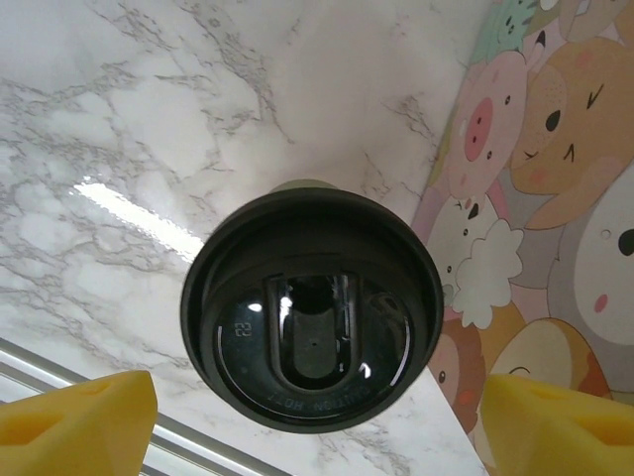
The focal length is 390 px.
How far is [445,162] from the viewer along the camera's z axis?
21.2 centimetres

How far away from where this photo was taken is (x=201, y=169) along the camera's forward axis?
22.1 cm

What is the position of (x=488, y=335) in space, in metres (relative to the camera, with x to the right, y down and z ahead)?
(0.062, 0.034, 0.140)

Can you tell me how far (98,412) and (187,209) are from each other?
0.168m

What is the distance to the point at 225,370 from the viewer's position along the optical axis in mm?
121

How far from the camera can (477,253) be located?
0.160m

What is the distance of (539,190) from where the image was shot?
0.131m

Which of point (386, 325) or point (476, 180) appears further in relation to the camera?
point (476, 180)

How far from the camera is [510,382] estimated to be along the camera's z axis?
3.26 inches

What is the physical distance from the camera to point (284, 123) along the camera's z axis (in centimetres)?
21.6

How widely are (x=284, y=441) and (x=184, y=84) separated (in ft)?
0.820

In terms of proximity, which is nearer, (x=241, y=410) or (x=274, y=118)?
(x=241, y=410)

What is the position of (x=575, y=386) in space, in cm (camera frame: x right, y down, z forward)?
(6.7, 3.8, 10.0)

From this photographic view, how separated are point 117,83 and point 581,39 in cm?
20.9

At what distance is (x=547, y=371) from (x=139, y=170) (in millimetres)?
214

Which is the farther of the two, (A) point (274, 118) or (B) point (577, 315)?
(A) point (274, 118)

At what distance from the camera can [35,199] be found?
22.3 centimetres

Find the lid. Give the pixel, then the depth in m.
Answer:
[312, 309], 0.113 m
